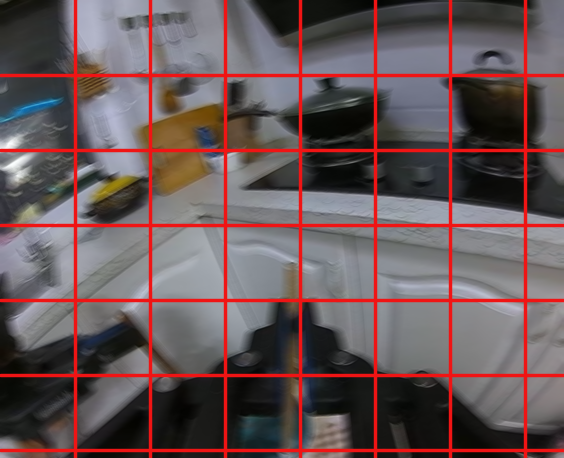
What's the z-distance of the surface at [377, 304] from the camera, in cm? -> about 51.1 centimetres
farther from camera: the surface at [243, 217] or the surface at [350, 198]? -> the surface at [243, 217]
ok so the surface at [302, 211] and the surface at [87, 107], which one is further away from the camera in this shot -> the surface at [87, 107]
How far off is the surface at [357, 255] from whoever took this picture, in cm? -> about 48.1 centimetres
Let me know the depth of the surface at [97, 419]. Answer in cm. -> about 47.4 centimetres
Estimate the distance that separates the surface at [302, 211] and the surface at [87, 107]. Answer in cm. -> about 107.0 centimetres
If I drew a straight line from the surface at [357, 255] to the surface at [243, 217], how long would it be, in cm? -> about 27.1 centimetres
